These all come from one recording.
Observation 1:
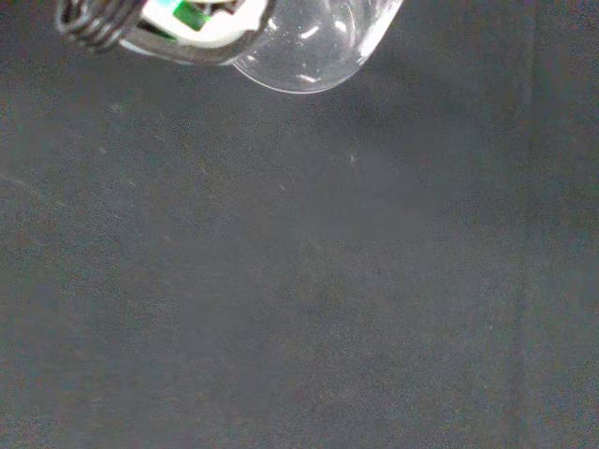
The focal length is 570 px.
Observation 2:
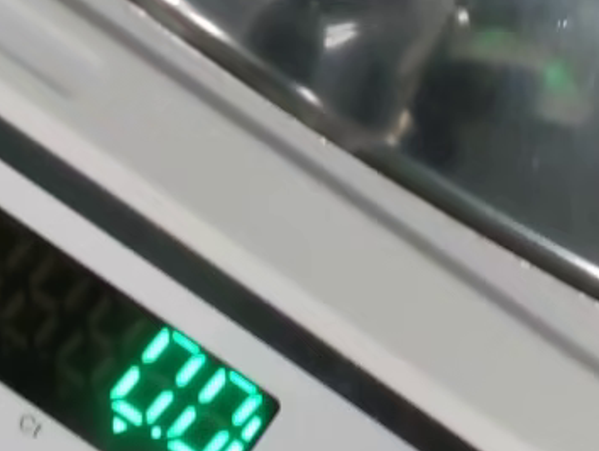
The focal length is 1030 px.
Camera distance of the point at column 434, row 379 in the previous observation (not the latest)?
Depth: 10 in.
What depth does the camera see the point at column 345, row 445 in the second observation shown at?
I'd estimate 7 in.
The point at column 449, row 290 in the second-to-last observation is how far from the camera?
Close to 10 in.
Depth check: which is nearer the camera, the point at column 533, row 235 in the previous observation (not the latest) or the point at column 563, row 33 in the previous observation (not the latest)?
Pretty sure it's the point at column 533, row 235 in the previous observation (not the latest).
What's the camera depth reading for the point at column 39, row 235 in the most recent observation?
Somewhere near 7 in.
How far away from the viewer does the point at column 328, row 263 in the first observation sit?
The camera is 10 in from the point at column 328, row 263 in the first observation.
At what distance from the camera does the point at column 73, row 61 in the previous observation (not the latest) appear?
The depth is 10 in.
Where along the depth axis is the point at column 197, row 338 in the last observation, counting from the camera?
7 in, roughly.
